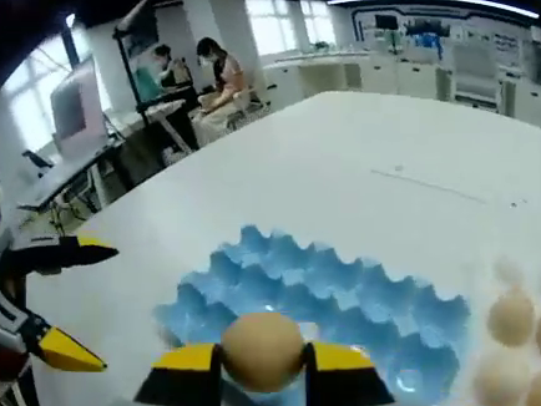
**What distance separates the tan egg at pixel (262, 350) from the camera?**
9.7 cm

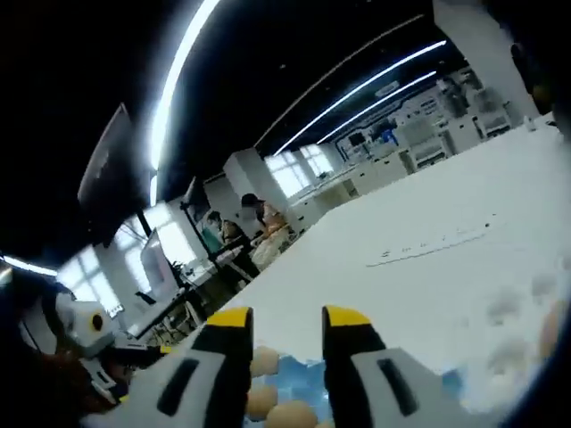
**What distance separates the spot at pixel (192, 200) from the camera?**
169.1 cm

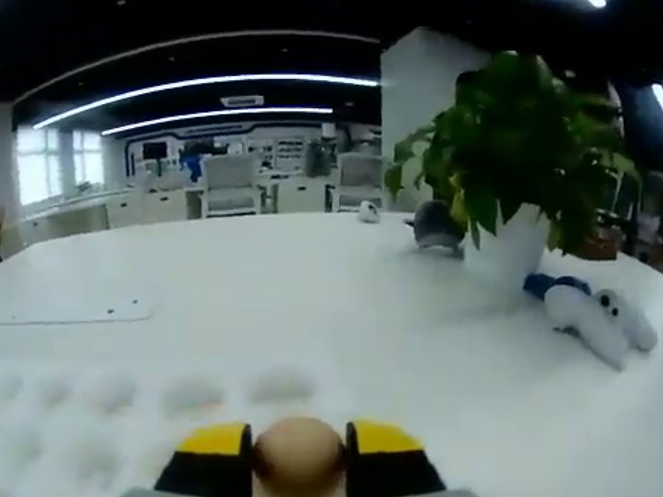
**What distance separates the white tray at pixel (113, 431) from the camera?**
12.3 cm

